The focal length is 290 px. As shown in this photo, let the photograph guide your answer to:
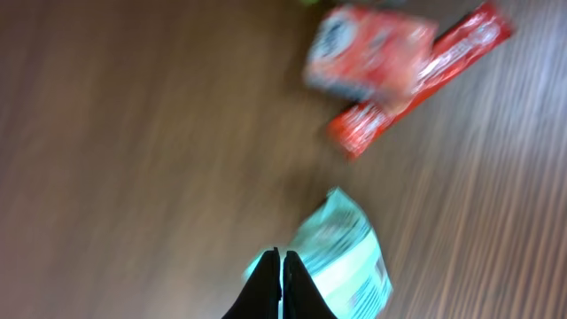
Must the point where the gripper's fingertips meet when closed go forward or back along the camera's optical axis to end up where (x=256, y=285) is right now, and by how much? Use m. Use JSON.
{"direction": "back", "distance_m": 0.027}

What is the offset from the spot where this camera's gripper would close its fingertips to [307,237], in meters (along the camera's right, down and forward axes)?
(0.019, 0.021, 0.108)

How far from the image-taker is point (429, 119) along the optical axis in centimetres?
22.5

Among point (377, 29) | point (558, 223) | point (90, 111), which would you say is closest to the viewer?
point (377, 29)

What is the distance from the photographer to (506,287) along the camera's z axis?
8.44 inches

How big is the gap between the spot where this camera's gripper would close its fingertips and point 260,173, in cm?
14.3

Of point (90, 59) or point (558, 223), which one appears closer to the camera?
point (558, 223)

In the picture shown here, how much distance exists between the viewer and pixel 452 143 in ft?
0.73

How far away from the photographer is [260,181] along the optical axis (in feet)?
0.77

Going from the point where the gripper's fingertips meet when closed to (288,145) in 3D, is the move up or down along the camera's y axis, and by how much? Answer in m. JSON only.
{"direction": "up", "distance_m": 0.045}

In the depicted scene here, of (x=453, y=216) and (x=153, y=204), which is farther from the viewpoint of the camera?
(x=153, y=204)

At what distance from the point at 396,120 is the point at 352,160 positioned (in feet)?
0.15

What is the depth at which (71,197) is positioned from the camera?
0.25 m

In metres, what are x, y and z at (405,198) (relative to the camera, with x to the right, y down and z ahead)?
(0.097, 0.032, 0.224)

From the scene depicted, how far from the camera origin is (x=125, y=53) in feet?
0.82

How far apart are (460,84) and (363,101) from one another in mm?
80

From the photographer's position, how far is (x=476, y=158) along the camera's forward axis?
220 millimetres

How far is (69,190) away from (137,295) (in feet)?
0.36

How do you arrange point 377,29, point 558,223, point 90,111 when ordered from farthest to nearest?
point 90,111 > point 558,223 > point 377,29

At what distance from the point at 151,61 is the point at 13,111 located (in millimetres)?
136

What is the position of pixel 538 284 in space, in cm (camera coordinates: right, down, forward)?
(19.2, 9.4, 21.3)

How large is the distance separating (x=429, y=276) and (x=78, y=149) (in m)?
0.31

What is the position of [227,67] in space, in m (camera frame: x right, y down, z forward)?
(-0.045, -0.076, 0.241)

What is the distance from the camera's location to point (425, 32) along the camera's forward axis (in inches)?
7.13

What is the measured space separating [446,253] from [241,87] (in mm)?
209

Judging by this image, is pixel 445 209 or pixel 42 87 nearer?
pixel 445 209

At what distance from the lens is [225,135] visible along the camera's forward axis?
0.24m
